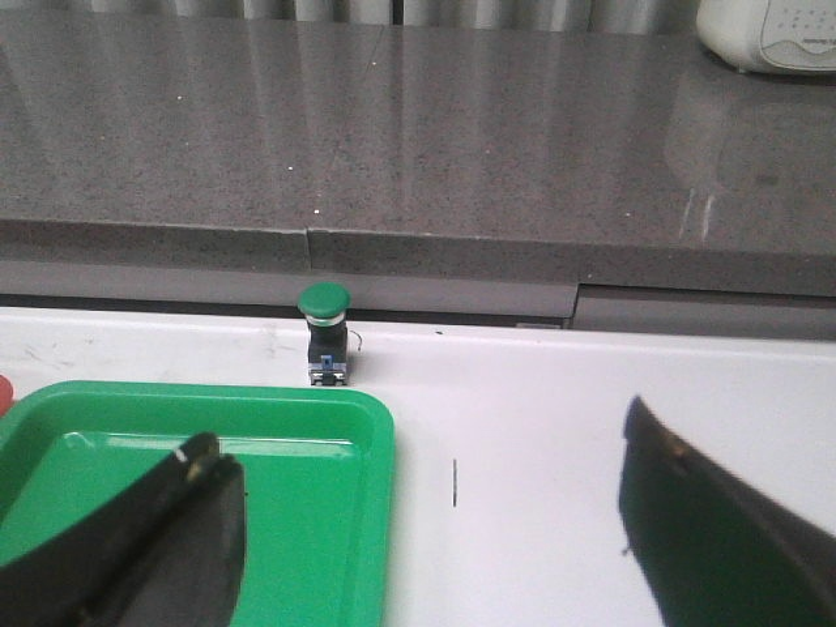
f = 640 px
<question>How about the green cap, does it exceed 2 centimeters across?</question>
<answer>yep</answer>
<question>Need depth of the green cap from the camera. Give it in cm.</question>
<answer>Estimated at 47.7 centimeters.</answer>
